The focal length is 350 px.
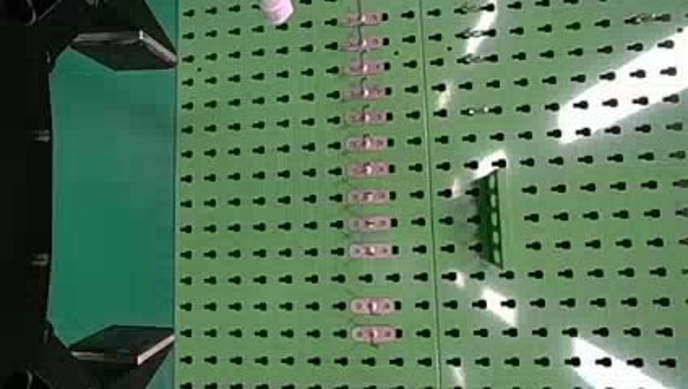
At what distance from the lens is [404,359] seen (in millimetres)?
621

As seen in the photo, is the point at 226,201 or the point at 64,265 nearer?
the point at 64,265

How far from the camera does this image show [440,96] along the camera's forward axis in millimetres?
651

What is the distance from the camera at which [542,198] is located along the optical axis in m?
0.62

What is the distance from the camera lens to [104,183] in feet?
1.73

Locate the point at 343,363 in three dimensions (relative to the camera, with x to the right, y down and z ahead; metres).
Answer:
(-0.005, 0.317, 0.664)

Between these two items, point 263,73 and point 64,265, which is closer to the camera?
point 64,265

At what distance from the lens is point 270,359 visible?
2.123 feet

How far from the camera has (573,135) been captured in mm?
620

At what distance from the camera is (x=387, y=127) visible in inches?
25.90

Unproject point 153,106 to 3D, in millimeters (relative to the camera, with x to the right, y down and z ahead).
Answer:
(-355, -169, 641)

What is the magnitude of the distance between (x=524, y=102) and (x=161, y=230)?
71.2 centimetres

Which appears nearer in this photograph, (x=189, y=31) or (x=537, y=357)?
(x=537, y=357)

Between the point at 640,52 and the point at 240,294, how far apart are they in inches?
33.53

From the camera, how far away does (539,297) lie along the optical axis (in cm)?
60.4

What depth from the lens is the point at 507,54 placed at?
0.64m

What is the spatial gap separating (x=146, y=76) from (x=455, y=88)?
1.842 ft

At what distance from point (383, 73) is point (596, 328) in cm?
58.5

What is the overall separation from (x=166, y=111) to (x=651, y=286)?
931 mm

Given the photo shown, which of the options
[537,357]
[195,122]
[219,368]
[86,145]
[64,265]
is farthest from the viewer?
[195,122]

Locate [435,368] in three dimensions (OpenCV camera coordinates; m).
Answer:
(0.159, 0.303, 0.615)

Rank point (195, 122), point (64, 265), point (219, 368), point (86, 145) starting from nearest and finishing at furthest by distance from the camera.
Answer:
1. point (64, 265)
2. point (86, 145)
3. point (219, 368)
4. point (195, 122)

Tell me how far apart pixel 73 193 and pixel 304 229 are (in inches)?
13.92
